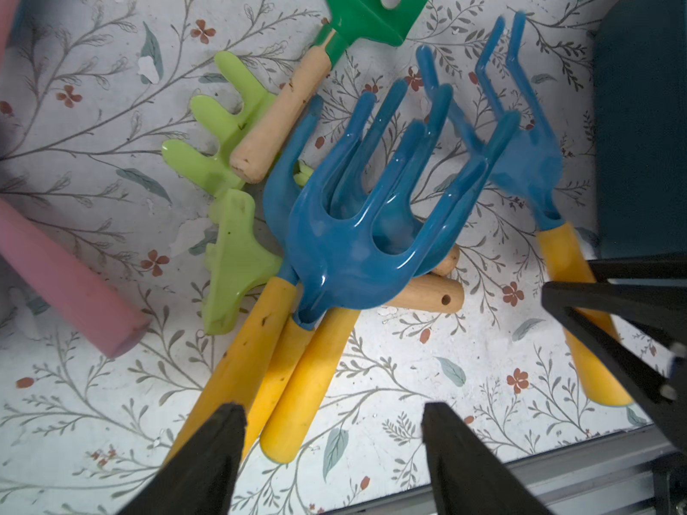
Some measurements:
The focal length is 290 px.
For this photo, is the point at (603, 437) or the point at (67, 153) closer to the camera?
The point at (67, 153) is in front.

Farther one, the point at (266, 438) or the point at (474, 305)?
It would be the point at (474, 305).

Now find how far the point at (373, 489) is from the point at (220, 386). Answer in inches.
It comes to 5.7 inches.

Would the point at (373, 489) be more than 12 inches from the camera in this shot?
No.

Say the depth of the point at (262, 98). Answer in inches.
The point at (262, 98) sits about 7.0 inches away.

